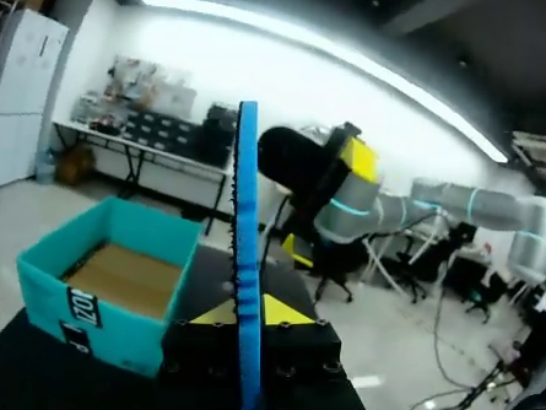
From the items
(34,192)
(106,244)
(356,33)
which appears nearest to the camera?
(106,244)

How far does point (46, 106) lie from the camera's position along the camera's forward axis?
6.626 ft

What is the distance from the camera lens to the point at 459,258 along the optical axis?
341.3 centimetres

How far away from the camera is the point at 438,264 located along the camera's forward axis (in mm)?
2779

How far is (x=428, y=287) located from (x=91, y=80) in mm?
5758

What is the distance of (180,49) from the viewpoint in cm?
269.4

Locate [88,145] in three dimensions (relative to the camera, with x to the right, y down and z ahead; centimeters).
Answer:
(-252.5, -81.4, 285.1)

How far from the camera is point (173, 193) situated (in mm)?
3159

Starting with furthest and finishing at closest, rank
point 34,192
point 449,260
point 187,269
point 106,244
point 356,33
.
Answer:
point 449,260
point 356,33
point 34,192
point 106,244
point 187,269

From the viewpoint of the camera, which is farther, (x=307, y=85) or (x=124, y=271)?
(x=307, y=85)

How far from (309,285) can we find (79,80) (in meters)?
3.70

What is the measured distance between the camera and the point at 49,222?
166.4cm

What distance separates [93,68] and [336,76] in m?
3.30

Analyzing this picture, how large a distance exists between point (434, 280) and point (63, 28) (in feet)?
19.70

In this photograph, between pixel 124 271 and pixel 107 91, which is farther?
pixel 107 91

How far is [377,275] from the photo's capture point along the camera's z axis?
327.6 cm

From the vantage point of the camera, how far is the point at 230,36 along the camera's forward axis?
2.71 m

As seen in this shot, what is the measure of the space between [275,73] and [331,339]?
3266 mm

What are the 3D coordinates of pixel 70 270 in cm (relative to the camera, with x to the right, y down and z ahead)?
(-47.1, 16.0, 45.8)

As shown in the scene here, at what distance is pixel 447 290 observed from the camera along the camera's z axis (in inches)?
138.28

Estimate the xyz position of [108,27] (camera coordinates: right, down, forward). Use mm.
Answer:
(-2225, -2453, 2404)

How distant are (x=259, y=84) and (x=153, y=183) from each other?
1840mm

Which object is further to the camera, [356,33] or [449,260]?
[449,260]
